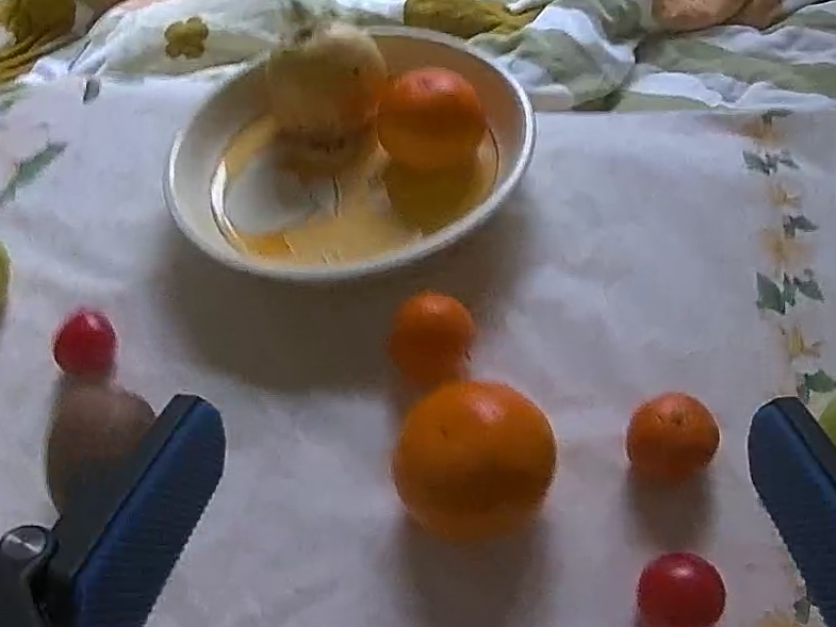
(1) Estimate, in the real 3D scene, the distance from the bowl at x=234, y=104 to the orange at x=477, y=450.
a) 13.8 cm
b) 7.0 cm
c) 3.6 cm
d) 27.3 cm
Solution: d) 27.3 cm
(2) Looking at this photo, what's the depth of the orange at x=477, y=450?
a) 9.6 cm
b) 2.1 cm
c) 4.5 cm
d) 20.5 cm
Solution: d) 20.5 cm
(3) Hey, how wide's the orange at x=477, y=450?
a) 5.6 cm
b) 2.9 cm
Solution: a) 5.6 cm
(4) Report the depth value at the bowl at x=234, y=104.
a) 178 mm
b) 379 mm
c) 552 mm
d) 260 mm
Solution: b) 379 mm
